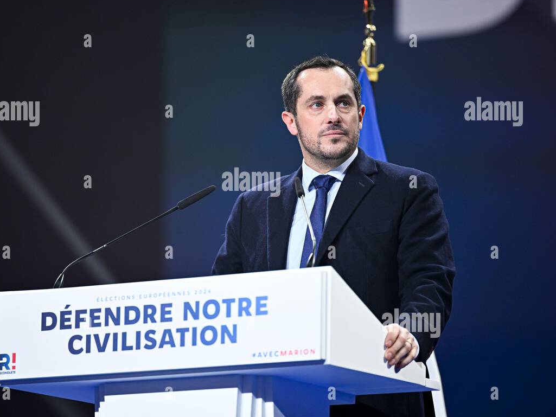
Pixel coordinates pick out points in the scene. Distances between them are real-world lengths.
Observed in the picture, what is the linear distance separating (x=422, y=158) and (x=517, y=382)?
1378 millimetres

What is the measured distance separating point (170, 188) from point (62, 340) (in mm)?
5011

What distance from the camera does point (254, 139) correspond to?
9.62m

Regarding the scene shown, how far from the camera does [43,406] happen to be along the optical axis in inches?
361

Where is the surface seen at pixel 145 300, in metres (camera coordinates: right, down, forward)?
(-0.32, 0.23, 4.38)

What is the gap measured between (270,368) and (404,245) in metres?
1.54

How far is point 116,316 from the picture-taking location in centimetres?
441

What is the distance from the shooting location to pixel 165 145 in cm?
965

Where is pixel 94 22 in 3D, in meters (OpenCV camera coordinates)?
(-1.03, -1.05, 10.08)

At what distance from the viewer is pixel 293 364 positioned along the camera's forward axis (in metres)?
3.94

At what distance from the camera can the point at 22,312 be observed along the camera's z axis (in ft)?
15.2

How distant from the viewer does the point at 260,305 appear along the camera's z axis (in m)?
4.13

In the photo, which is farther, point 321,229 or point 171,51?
point 171,51

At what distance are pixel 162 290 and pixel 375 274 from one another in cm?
128

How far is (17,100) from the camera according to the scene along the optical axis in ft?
32.5

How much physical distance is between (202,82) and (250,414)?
568 cm

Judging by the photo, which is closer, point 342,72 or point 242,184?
point 342,72

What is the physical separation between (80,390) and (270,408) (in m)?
0.72

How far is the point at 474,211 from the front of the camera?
31.0ft

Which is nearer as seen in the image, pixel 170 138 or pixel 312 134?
pixel 312 134

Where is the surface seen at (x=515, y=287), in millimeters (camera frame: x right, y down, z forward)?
(1213, 404, 9191)
